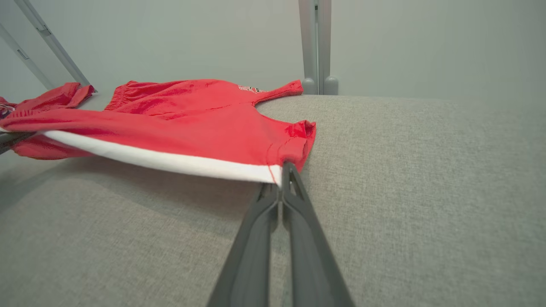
Q: How much distance separates the camera from the spot at (297, 109) (millimetres)? Answer in a sentence.
A: In camera coordinates, the spot at (297, 109) has a depth of 255 mm.
Q: How far away does the spot at (469, 262) sit from the point where this was shot (millimetres)? Answer in a sentence.
A: In camera coordinates, the spot at (469, 262) has a depth of 114 mm.
Q: Please estimate how far the spot at (469, 262) lies from the spot at (466, 163). Answer in millimetres. Answer in a sentence.
A: Going straight from the spot at (469, 262) to the spot at (466, 163) covers 82 mm.
Q: How far off is the spot at (123, 73) from the spot at (144, 181) (millimetres)? Answer in a sentence.
A: As the crow flies, the spot at (144, 181) to the spot at (123, 73) is 819 mm.
Q: I want to know how far the spot at (466, 163) is from the camera. Answer in millimetres. Answer in a sentence.
A: The distance between the lens and the spot at (466, 163) is 160 mm.
Q: Report the depth difference of the spot at (291, 49) with respect to the spot at (329, 183). Answer in millimetres. Answer in a sentence.
A: Relative to the spot at (329, 183), the spot at (291, 49) is further back by 375 mm.
